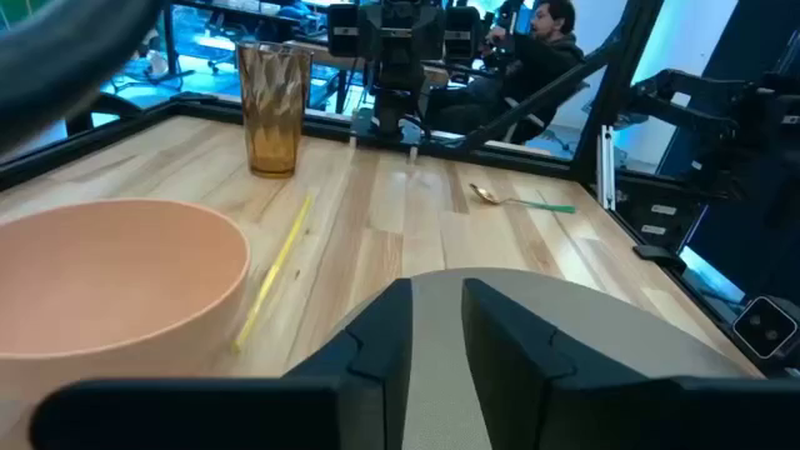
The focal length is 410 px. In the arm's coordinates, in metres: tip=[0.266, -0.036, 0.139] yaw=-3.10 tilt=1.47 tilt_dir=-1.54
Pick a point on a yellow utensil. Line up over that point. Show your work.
Yellow utensil: pixel (240, 341)
Where the gripper would land: below the image
Error right in the image ≈ -0.110 m
Error up in the image ≈ 0.137 m
Image right, in the arm's axes = (cos(yaw), sin(yaw)) = (cos(-3.10), sin(-3.10)) = (-0.999, -0.042)
Image up, in the arm's axes = (-sin(yaw), cos(yaw)) = (0.042, -0.999)
Move = error right × image right + error up × image up = -0.110 × (-0.999, -0.042) + 0.137 × (0.042, -0.999) = (0.116, -0.132) m
New position = tip + move = (0.266, -0.036) + (0.116, -0.132) = (0.382, -0.168) m
Length of the move = √(0.116² + (-0.132)²) = 0.176 m
Already lined up (within 0.02 m)? 0.176 ≥ 0.02, so no
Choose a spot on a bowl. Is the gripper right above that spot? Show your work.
Bowl: pixel (123, 269)
Where the gripper would land: below the image
Error right in the image ≈ -0.200 m
Error up in the image ≈ 0.155 m
Image right, in the arm's axes = (cos(yaw), sin(yaw)) = (cos(-3.10), sin(-3.10)) = (-0.999, -0.042)
Image up, in the arm's axes = (-sin(yaw), cos(yaw)) = (0.042, -0.999)
Move = error right × image right + error up × image up = -0.200 × (-0.999, -0.042) + 0.155 × (0.042, -0.999) = (0.206, -0.146) m
New position = tip + move = (0.266, -0.036) + (0.206, -0.146) = (0.472, -0.182) m
Length of the move = √(0.206² + (-0.146)²) = 0.252 m
Lined up (within 0.02 m)? 0.252 ≥ 0.02, so no
